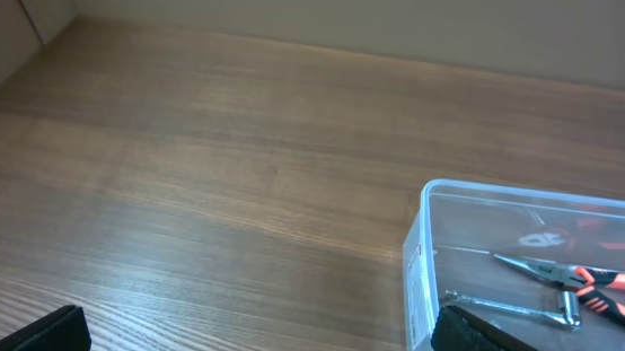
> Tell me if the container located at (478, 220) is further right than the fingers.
Yes
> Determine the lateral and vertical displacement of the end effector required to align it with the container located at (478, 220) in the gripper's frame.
Right by 214 millimetres; down by 111 millimetres
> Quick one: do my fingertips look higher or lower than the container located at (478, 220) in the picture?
Lower
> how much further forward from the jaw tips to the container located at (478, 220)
244 millimetres
